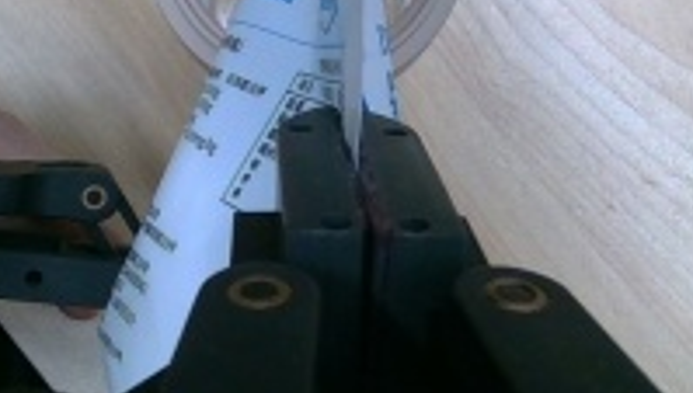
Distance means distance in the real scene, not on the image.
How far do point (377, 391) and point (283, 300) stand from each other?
0.020 meters

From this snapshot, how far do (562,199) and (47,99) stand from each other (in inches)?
7.46

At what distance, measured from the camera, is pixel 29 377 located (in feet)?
1.034

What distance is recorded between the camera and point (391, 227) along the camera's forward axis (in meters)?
0.084

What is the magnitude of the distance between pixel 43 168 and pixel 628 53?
8.43 inches

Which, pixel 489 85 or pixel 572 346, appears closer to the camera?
pixel 572 346

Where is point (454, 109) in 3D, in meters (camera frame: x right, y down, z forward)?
(0.038, -0.032, 0.276)

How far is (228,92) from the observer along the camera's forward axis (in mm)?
148

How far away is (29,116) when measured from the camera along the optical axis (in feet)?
0.872

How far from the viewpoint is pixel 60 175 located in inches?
5.70

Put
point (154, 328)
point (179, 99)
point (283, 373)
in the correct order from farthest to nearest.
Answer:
point (179, 99)
point (154, 328)
point (283, 373)

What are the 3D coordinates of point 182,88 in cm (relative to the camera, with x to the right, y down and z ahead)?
(-6.0, -3.9, 26.9)

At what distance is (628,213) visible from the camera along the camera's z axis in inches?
11.04

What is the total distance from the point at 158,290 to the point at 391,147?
0.179 feet

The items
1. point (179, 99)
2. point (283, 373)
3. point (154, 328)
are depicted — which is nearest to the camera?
point (283, 373)

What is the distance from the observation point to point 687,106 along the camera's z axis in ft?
0.922

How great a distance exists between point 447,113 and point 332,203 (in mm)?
193

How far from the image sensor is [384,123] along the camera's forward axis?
0.123m

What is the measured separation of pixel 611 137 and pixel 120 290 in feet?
0.646

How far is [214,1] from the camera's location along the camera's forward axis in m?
0.270

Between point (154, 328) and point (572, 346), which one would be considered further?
point (154, 328)

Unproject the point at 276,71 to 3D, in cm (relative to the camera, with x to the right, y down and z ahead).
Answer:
(-1.4, -2.4, 14.4)
